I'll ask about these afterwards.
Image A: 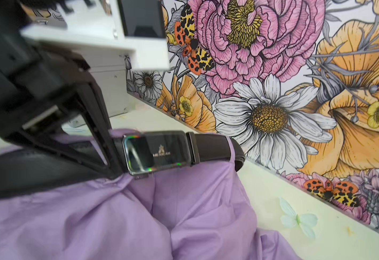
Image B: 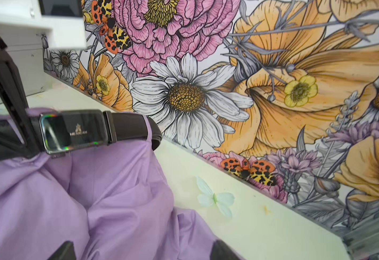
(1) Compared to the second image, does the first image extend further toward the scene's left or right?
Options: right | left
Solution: left
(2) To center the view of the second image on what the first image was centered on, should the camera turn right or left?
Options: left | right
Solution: left
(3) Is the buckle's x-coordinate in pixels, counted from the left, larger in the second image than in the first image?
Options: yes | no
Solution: no
